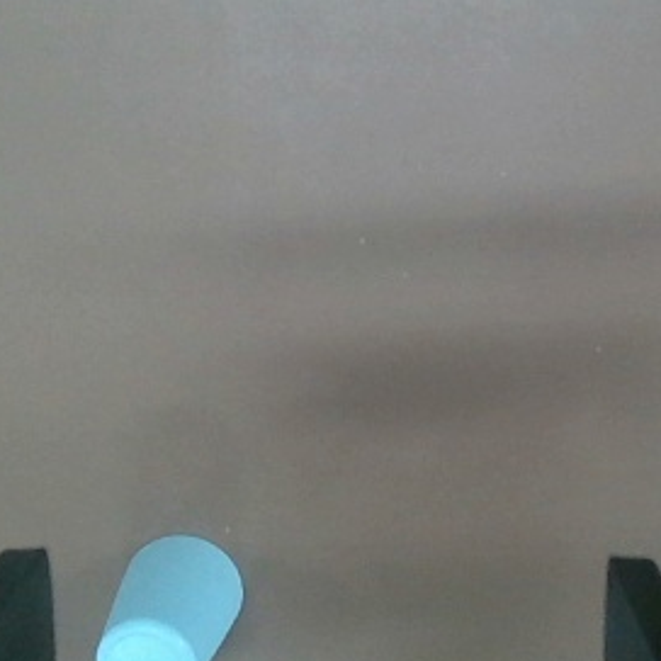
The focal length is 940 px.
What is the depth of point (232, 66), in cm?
54.0
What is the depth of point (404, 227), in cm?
55.3
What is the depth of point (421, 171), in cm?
54.8
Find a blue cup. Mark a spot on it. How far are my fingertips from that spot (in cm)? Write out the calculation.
Where the fingertips would meet: pixel (338, 574), depth ≈ 16.4 cm
Blue cup: pixel (171, 623), depth ≈ 50.8 cm
Ahead = object depth − fingertip depth = 50.8 − 16.4 = 34.4 cm
Right of the fingertips ≈ -11.3 cm
Down from the fingertips ≈ 15.2 cm
Straight-line distance = √(ahead² + right² + down²) = √(34.4² + (-11.3)² + 15.2²) = 39.3 cm
